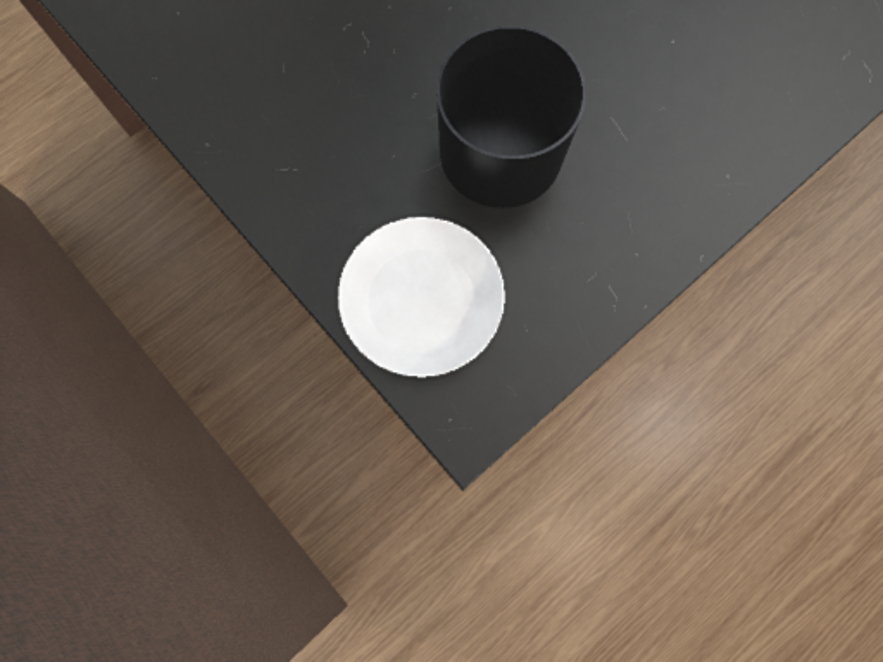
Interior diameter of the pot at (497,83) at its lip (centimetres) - 13 cm
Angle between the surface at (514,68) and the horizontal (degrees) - 89°
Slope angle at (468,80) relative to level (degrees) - 89°
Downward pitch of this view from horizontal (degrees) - 76°
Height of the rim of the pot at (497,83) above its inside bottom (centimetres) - 11 cm
